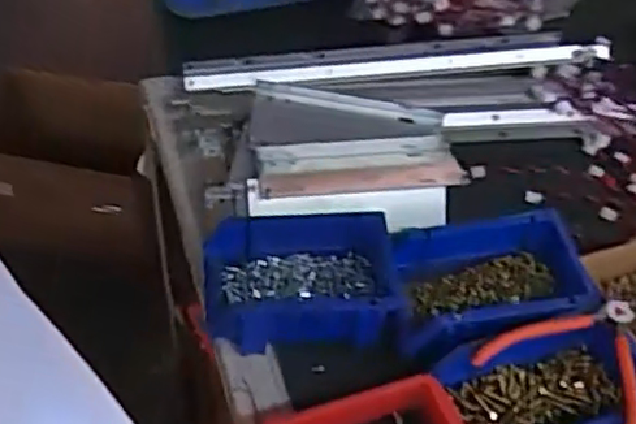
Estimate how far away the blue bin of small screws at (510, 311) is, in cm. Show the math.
Edges: (399, 326), (599, 292)
Real size ≈ 17.7 cm
Apparent size = √((599 − 399)² + (326 − 292)²) = 203 px
Focal length ≈ 770 px
Distance = focal length × real size / apparent size = 770 × 17.7 / 203 = 67.1 cm
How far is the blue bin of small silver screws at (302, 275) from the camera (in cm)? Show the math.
Edges: (203, 284), (397, 284)
Real size ≈ 17.0 cm
Apparent size = 397 − 203 = 194 px
Distance = focal length × real size / apparent size = 770 × 17.0 / 194 = 67.5 cm
